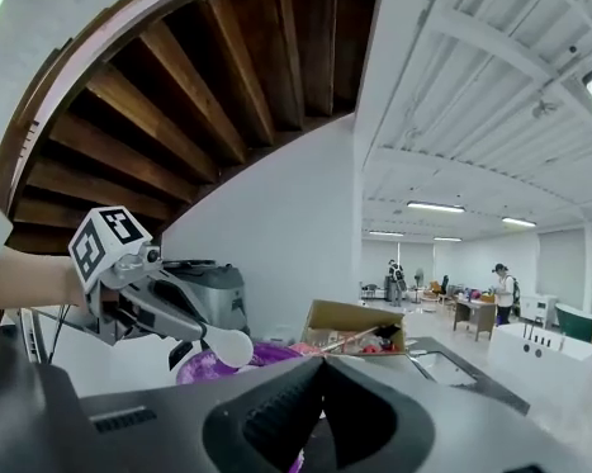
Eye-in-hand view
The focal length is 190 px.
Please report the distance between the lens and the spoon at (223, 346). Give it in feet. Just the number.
0.6
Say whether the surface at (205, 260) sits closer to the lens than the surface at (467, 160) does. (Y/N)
Y
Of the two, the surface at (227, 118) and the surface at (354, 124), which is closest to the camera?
surface at (227, 118)
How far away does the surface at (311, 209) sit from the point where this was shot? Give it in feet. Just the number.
5.2
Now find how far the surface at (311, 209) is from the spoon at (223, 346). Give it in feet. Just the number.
4.7
